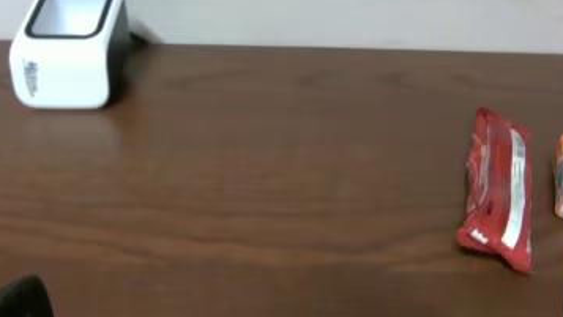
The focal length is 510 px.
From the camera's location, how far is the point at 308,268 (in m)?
0.326

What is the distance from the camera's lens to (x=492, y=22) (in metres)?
0.582

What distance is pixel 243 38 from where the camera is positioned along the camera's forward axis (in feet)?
1.990

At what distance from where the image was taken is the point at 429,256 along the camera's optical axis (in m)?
0.335

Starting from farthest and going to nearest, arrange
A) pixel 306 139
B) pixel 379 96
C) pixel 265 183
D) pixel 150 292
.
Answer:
pixel 379 96, pixel 306 139, pixel 265 183, pixel 150 292

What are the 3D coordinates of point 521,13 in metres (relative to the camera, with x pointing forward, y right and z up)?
(0.575, 0.278, 0.168)

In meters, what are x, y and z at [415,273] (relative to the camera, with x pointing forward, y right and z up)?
(0.324, 0.084, -0.072)

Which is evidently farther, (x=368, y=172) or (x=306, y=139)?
(x=306, y=139)

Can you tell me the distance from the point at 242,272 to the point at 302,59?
12.64 inches

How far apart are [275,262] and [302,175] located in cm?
9.2

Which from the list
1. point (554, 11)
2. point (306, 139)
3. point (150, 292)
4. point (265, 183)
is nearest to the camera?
point (150, 292)

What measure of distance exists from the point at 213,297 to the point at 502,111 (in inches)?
13.20

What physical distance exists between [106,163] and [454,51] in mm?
419

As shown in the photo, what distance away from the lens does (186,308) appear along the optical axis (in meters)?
0.303

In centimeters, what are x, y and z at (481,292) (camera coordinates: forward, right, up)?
(31.1, 12.1, -8.1)

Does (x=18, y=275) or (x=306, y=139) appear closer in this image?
(x=18, y=275)

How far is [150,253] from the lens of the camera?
1.108 ft

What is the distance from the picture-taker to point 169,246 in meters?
0.341

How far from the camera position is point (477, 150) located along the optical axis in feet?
1.319

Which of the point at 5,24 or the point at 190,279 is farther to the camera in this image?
the point at 5,24

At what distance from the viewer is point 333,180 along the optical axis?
400 millimetres

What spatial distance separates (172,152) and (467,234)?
240mm

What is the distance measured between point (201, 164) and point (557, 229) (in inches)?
10.56
